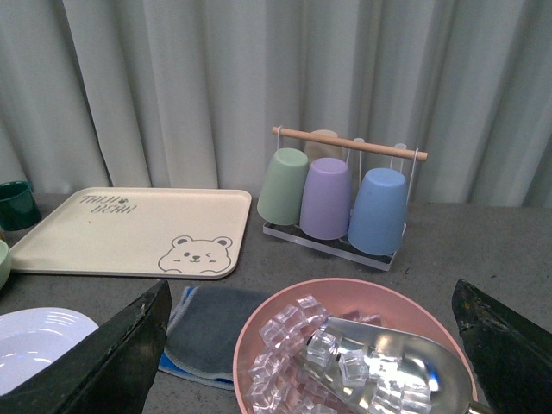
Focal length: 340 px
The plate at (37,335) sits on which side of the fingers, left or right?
That's left.
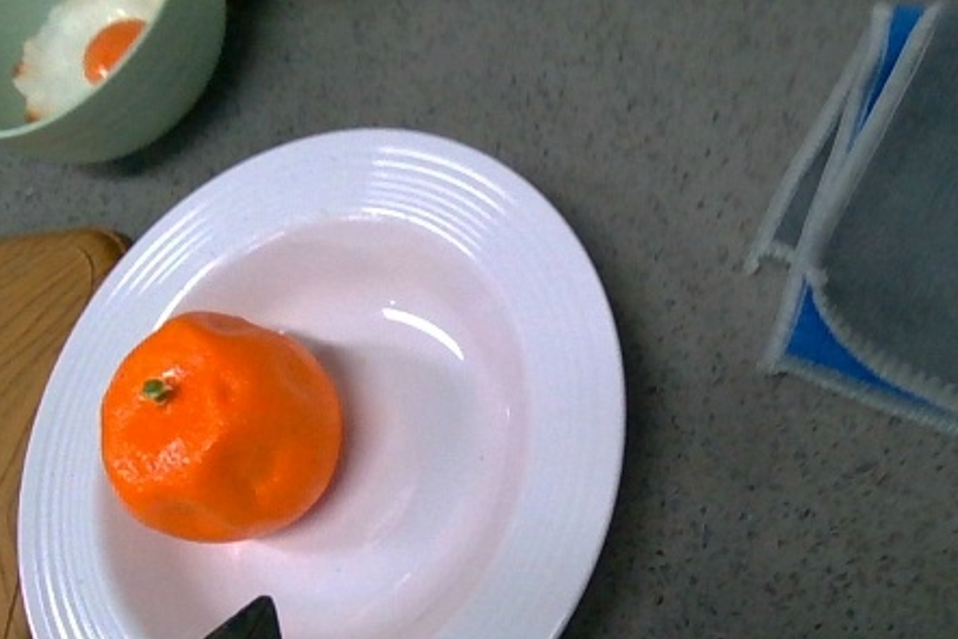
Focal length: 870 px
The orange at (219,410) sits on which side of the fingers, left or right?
That's left.
